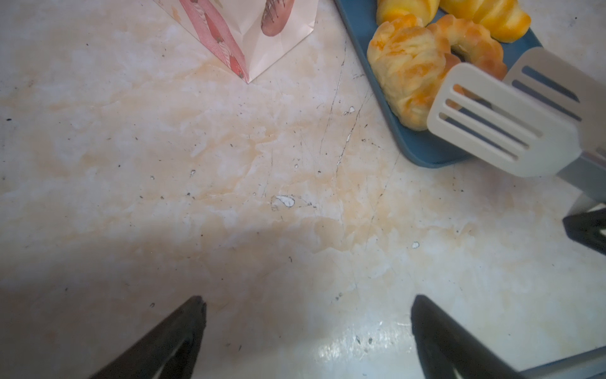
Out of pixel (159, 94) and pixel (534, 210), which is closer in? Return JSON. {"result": "pixel (159, 94)"}
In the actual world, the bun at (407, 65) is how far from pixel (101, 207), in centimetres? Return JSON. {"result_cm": 28.5}
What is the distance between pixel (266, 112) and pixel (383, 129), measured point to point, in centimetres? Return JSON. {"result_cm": 12.4}
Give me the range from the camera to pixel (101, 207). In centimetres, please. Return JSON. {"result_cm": 16.6}
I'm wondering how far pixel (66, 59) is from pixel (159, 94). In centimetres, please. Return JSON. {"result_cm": 8.6}
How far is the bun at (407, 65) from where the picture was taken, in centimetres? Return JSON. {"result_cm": 20.2}
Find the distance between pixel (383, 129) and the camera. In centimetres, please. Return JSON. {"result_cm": 22.9}
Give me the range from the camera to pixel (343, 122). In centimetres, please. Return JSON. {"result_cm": 22.4}
